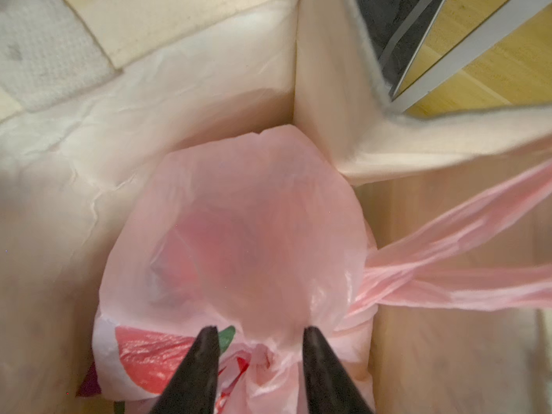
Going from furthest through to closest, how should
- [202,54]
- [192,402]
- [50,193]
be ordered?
[50,193] > [202,54] > [192,402]

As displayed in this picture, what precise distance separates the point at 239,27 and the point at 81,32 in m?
0.05

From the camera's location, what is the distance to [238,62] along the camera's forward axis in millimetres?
98

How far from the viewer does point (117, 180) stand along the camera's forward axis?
0.14 meters

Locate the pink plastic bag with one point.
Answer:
[250, 233]

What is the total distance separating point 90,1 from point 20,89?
3.6 centimetres

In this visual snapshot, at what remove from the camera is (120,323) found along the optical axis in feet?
0.41

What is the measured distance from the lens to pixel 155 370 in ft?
0.48

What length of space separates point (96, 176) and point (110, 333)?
7.9cm

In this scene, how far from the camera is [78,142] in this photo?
0.10 metres

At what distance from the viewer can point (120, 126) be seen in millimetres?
105

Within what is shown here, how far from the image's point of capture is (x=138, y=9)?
0.07 meters

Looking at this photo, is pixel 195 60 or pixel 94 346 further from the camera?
pixel 94 346

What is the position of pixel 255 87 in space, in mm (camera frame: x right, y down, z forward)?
(-9, -50, 113)

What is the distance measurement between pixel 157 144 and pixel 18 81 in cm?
5.3

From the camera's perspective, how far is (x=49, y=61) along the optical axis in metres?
0.07

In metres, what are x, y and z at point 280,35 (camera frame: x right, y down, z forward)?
(0.001, -0.058, 0.092)

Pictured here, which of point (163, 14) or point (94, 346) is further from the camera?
point (94, 346)
